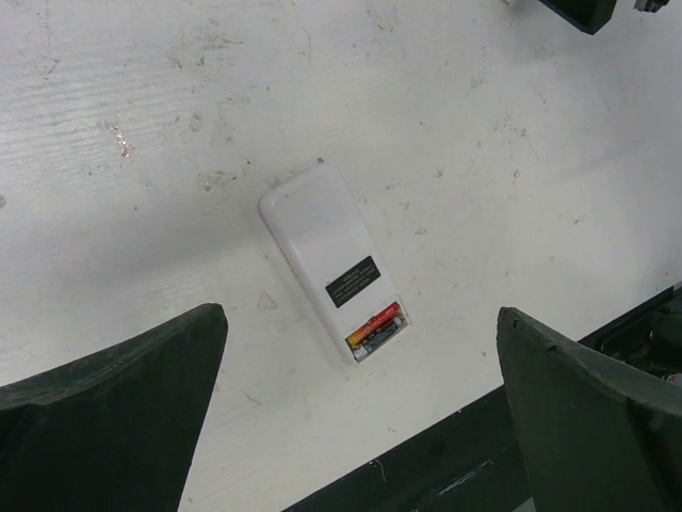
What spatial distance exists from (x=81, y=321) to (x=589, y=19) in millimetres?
346

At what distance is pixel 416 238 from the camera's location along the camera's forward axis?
335 millimetres

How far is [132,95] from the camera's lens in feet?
0.81

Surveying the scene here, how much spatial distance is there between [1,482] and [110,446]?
0.03 meters

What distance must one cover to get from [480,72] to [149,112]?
231 millimetres

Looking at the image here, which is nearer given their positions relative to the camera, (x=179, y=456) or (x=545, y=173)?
(x=179, y=456)

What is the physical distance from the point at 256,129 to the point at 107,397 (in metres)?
0.21

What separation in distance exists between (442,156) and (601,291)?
23.8 centimetres

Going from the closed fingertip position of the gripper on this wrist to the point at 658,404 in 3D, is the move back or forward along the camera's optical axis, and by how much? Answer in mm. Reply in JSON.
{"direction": "back", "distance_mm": 82}

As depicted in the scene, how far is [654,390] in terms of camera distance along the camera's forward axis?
75mm

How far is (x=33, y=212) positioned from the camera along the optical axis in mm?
236

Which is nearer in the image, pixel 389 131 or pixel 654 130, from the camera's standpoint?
pixel 389 131

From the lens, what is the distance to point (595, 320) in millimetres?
440

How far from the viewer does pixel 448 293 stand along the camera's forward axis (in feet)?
1.16

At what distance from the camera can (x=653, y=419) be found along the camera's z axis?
0.06 m

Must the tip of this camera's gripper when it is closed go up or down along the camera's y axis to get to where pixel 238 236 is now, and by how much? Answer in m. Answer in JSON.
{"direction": "up", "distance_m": 0.030}

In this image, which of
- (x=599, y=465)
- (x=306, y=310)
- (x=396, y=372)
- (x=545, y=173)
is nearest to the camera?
(x=599, y=465)

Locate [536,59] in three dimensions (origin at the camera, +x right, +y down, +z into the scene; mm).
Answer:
(158, -159, 361)

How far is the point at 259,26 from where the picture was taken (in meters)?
0.27

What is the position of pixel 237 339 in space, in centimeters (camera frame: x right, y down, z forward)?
(-6.3, 5.1, 28.8)

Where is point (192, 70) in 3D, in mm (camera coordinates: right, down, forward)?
(-80, -100, 257)

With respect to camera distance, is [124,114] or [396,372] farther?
[396,372]

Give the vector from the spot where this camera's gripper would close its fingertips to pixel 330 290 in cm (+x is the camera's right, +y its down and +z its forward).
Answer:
(-1.2, 0.3, 14.2)

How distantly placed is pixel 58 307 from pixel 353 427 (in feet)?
0.66

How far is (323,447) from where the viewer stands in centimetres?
32.5

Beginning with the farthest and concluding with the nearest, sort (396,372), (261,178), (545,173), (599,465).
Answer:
(545,173), (396,372), (261,178), (599,465)

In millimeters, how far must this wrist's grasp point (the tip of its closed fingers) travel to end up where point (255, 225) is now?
151
